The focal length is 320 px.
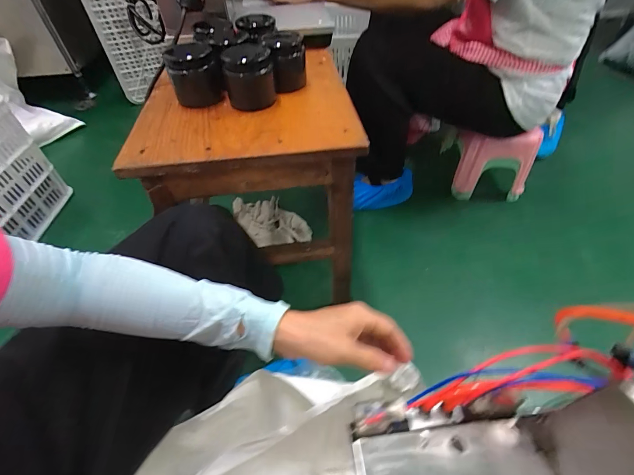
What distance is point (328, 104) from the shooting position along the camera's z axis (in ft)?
1.493

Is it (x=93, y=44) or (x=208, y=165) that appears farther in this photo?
(x=93, y=44)

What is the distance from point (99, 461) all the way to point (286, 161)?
0.416 meters

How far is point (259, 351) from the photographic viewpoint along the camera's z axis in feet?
0.998

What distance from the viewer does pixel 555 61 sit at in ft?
2.276

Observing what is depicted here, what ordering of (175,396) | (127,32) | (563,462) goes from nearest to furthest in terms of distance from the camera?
(563,462) → (175,396) → (127,32)

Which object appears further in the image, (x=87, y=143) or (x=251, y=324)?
(x=87, y=143)

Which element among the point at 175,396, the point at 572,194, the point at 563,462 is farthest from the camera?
the point at 572,194

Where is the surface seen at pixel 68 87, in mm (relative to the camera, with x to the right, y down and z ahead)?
(-1041, -627, 1345)

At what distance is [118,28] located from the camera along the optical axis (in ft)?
3.851

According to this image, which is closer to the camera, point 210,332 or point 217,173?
point 210,332

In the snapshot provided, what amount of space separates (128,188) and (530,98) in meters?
1.403

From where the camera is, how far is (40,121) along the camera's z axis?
1.216m

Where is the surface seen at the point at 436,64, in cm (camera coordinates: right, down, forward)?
(28.6, -41.4, 77.0)

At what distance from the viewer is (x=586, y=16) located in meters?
0.630

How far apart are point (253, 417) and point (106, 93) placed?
58.21 inches

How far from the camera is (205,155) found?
0.382m

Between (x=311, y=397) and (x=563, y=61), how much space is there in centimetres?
83.0

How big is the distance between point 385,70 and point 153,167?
657 mm

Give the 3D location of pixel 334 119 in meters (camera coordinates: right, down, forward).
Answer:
(0.023, -0.156, 0.425)

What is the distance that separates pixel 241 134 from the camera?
0.407 meters

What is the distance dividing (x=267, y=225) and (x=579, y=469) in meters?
0.753

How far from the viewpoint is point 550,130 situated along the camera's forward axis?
3.405 feet
